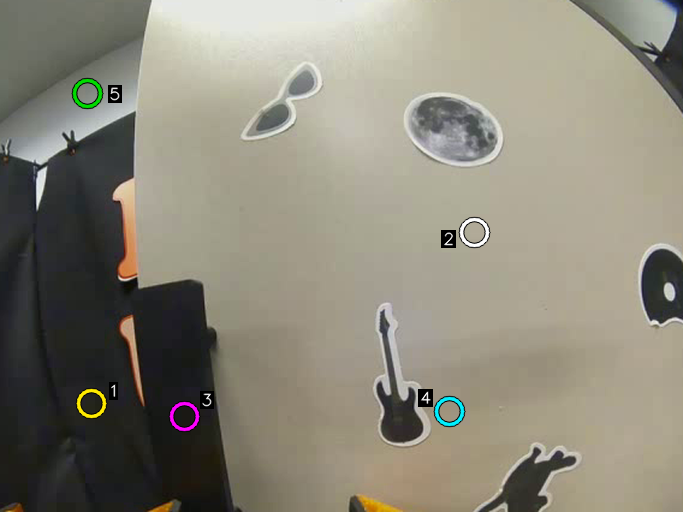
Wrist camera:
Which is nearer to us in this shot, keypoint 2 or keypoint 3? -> keypoint 3
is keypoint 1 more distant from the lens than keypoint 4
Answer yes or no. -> Yes.
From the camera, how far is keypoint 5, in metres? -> 1.345
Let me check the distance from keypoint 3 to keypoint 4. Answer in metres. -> 0.092
